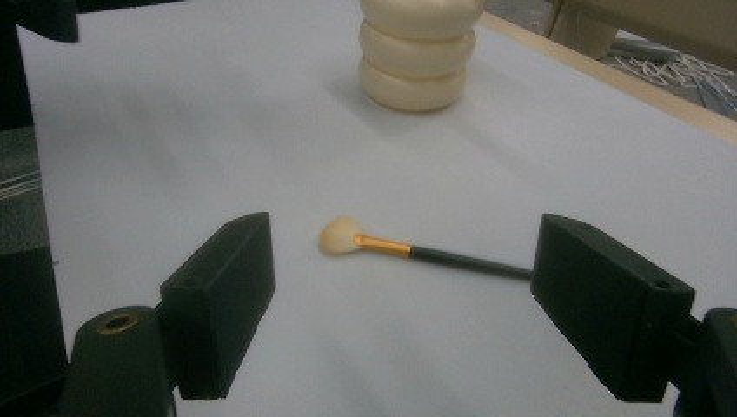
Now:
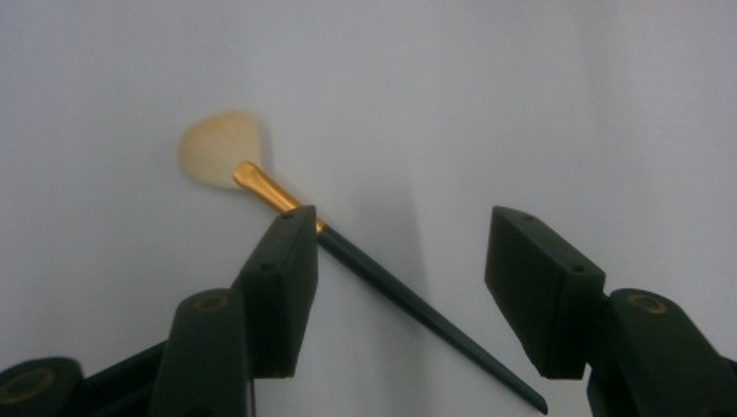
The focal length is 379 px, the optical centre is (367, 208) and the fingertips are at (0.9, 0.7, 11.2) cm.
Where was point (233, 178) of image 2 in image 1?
[355, 243]
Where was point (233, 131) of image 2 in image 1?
[344, 223]
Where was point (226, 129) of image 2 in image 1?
[341, 223]
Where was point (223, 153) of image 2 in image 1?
[344, 232]
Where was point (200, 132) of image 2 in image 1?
[327, 229]
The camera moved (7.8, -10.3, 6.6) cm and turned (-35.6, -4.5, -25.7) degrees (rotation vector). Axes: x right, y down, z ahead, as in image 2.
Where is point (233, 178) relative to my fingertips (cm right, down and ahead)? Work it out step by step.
Same point in image 1: (355, 243)
Lens distortion: small
With the camera's turn undone = (355, 243) rotated by (35.6, 4.5, 25.7) degrees = (428, -8)
Disparity in x = 428 - 233 = 195 px
Pixels from centre = 428 - 367 = 61 px
Depth = (focal length * move right - pixels from centre * move ahead) / disparity = (379 * 7.8 - 61 * 6.6) / 195 = (2956.2 - 402.6) / 195 = 2553.6 / 195 = 13.1 cm
Right of the camera = (x - centre x) * depth / focal length = (233 - 367) * 13.1 / 379 = -4.6 cm
Down from the camera = (y - centre y) * depth / focal length = (178 - 208) * 13.1 / 379 = -1.0 cm
From the fingertips = (right, down, depth) - fingertips = (-4.6, -1.0, 13.1) - (0.9, 0.7, 11.2) = (-5.5, -1.7, 1.9) cm
Between the fingers? no
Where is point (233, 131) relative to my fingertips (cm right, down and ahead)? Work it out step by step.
Same point in image 1: (344, 223)
Lens distortion: small
With the camera's turn undone = (344, 223) rotated by (35.6, 4.5, 25.7) degrees = (428, -39)
Disparity in x = 428 - 233 = 195 px
Pixels from centre = 428 - 367 = 61 px
Depth = (focal length * move right - pixels from centre * move ahead) / disparity = (379 * 7.8 - 61 * 6.6) / 195 = (2956.2 - 402.6) / 195 = 2553.6 / 195 = 13.1 cm
Right of the camera = (x - centre x) * depth / focal length = (233 - 367) * 13.1 / 379 = -4.6 cm
Down from the camera = (y - centre y) * depth / focal length = (131 - 208) * 13.1 / 379 = -2.7 cm
From the fingertips = (right, down, depth) - fingertips = (-4.6, -2.7, 13.1) - (0.9, 0.7, 11.2) = (-5.5, -3.4, 1.9) cm
Between the fingers? no
